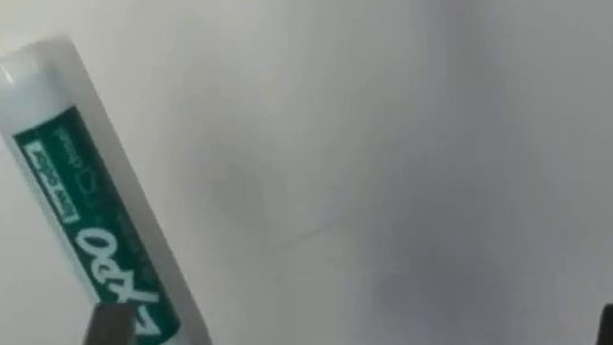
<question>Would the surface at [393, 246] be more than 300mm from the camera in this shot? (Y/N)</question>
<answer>N.</answer>
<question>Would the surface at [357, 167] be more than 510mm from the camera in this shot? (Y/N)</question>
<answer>N.</answer>
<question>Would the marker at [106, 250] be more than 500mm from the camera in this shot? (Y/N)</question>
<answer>N.</answer>
